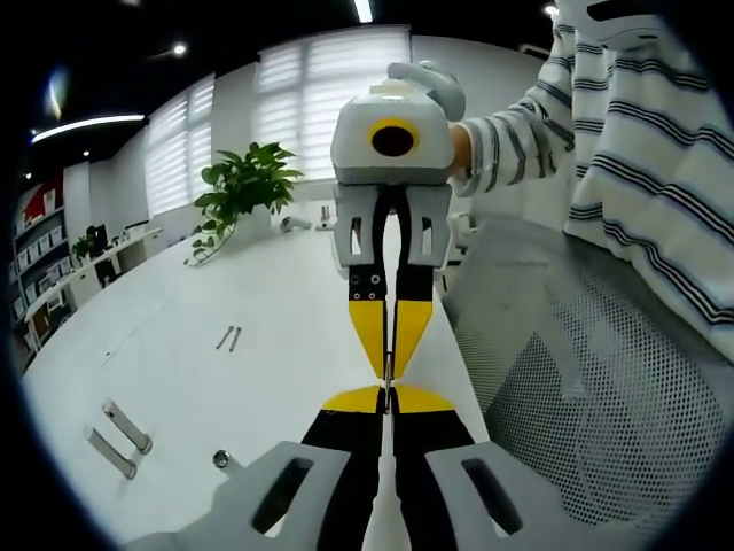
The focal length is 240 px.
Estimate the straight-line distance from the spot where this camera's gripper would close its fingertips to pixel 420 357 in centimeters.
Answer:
15.8

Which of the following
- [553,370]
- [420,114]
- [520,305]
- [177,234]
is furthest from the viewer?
[177,234]

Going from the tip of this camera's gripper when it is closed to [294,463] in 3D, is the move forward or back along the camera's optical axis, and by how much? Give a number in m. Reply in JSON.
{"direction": "back", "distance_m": 0.066}

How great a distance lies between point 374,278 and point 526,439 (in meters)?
0.194

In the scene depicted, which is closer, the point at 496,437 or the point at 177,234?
the point at 496,437

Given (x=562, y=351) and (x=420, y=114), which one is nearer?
(x=420, y=114)

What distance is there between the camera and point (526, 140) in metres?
0.213

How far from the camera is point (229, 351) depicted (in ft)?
0.867

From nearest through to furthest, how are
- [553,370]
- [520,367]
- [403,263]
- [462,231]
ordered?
[403,263], [553,370], [520,367], [462,231]

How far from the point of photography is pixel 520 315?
0.811 ft

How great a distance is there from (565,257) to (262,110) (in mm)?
2977

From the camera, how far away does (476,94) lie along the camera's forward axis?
1.763m

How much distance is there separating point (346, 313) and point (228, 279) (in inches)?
13.08

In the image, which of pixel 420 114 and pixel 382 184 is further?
pixel 382 184

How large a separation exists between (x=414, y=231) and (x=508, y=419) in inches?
7.85

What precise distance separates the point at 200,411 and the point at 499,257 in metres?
0.404

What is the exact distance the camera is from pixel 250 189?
67.9 centimetres

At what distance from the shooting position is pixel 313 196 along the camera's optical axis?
233.8 cm

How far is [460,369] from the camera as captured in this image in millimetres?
244

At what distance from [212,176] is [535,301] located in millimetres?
964

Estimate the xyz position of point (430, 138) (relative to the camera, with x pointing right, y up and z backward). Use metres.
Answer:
(0.026, 0.079, -0.116)

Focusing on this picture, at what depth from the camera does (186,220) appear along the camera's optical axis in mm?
2462

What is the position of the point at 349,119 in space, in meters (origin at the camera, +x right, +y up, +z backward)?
(-0.018, 0.084, -0.106)

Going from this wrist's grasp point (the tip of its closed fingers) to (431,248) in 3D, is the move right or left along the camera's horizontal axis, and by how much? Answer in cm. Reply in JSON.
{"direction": "right", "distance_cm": 2.6}

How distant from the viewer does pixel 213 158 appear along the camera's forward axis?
7.081 ft

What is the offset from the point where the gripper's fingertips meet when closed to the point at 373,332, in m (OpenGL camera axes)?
(-0.010, 0.030, -0.019)

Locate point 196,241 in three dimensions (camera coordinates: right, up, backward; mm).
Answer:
(-590, 123, -592)
